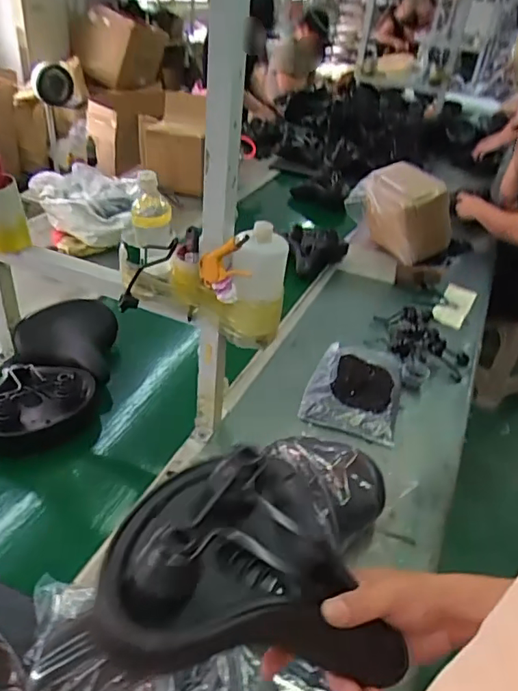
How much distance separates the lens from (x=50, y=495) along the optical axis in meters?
1.19

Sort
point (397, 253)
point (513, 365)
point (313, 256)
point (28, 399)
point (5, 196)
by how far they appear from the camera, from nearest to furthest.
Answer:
point (5, 196)
point (28, 399)
point (313, 256)
point (397, 253)
point (513, 365)

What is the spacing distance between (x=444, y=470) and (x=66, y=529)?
2.786 ft

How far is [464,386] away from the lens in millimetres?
1293

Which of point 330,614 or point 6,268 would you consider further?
point 6,268

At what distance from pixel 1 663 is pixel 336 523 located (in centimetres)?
50.6

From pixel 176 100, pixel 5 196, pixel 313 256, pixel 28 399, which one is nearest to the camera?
pixel 5 196

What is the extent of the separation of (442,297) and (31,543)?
1.27 m

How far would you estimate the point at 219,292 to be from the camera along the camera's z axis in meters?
0.87

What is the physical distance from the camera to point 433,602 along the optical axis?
1.440 ft

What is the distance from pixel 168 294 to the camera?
941mm

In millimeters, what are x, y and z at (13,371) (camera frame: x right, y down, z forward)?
(-526, 55, 1137)

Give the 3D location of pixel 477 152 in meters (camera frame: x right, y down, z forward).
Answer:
(0.986, -0.867, 2.388)

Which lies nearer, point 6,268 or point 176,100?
point 6,268

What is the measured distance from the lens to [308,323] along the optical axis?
1466 mm

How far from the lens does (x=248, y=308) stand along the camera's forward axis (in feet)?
2.96

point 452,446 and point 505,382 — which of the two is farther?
point 505,382

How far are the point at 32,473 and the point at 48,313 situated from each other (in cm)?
35.6

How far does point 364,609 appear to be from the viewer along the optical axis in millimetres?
416

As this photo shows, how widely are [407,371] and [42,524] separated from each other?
916 mm

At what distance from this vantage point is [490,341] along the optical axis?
6.533 feet

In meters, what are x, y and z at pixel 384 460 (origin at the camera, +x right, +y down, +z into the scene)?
(0.256, 0.236, 1.083)

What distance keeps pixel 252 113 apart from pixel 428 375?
6.432ft
